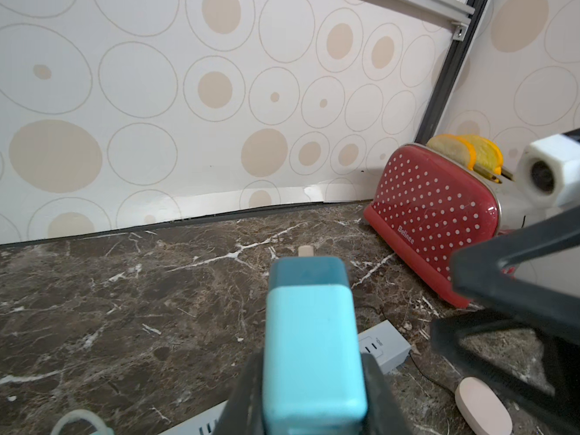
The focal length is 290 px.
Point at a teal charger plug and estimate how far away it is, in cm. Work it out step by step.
Position in the image: (312, 381)
Endpoints: (263, 360), (360, 353)
Span in pixels = sqrt((360 - 263)^2 + (360 - 353)^2) = 97 px
True span: about 2.5 cm
Distance from the camera = focal length * true span / span in pixels = 290 * 2.5 / 97 = 7.5 cm
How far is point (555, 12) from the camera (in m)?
0.551
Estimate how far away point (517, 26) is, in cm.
60.6
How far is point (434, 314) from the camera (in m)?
0.468
